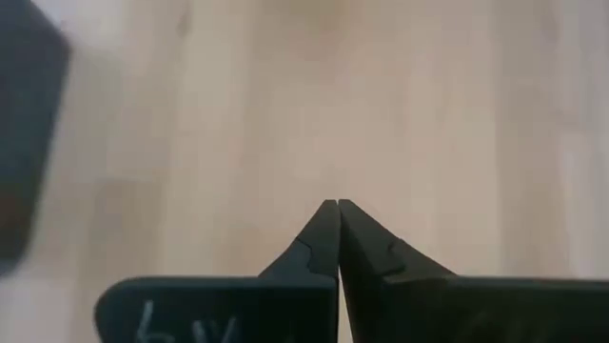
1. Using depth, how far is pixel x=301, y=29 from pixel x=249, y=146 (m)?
0.099 m
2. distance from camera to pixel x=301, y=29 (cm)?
23.4 cm
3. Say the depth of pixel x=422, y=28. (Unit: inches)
9.4 in
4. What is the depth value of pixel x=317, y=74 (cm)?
22.8 cm
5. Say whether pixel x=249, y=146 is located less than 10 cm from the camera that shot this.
No
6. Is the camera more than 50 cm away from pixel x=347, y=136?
No
